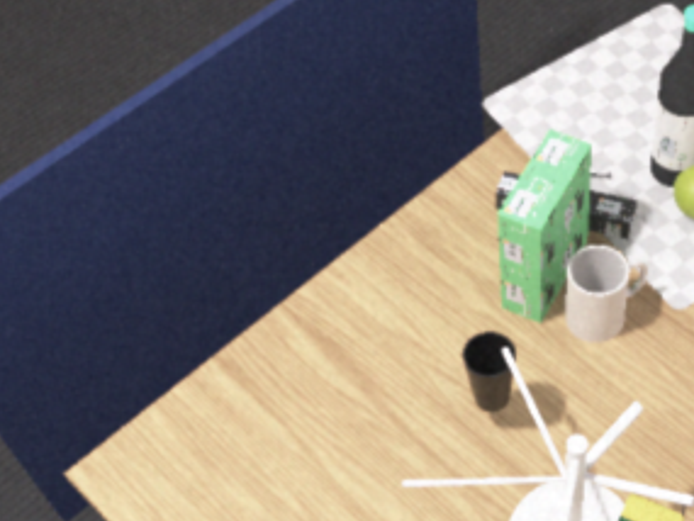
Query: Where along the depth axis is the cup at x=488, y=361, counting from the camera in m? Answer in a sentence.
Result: Along the camera's viewing axis, the cup at x=488, y=361 is 1.58 metres out.
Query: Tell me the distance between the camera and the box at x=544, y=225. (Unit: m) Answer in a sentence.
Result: The box at x=544, y=225 appears at a camera distance of 1.56 metres.
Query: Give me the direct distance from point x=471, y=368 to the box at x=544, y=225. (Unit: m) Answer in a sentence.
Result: In the real scene, point x=471, y=368 and the box at x=544, y=225 are separated by 0.20 metres, point to point.
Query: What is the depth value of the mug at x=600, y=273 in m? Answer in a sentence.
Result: Relative to the camera, the mug at x=600, y=273 sits at a depth of 1.69 metres.
